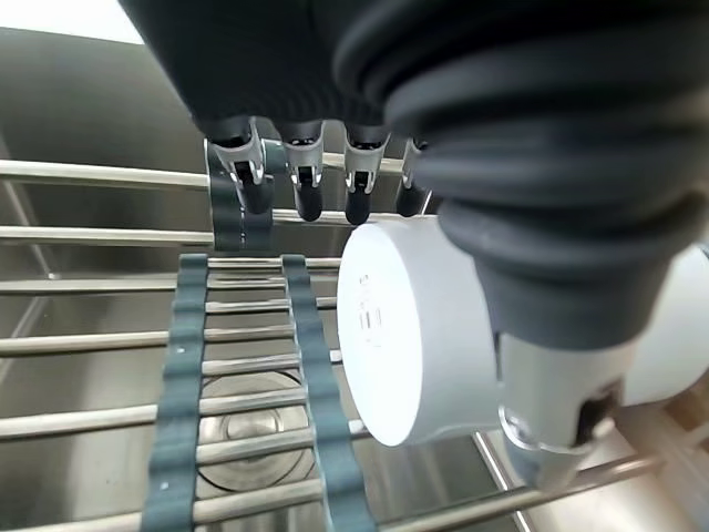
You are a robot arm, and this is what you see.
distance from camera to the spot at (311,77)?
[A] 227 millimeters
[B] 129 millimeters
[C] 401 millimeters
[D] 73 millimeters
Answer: [D] 73 millimeters
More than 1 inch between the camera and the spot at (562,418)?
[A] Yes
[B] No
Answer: [A] Yes
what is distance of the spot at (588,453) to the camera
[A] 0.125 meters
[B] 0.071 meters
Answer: [B] 0.071 meters
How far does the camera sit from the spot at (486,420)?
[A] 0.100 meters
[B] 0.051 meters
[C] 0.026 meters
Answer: [A] 0.100 meters
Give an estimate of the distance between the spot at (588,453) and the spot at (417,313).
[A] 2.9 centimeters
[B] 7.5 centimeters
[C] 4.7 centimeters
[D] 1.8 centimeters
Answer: [C] 4.7 centimeters
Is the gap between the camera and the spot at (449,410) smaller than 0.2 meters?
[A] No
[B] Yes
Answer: [B] Yes
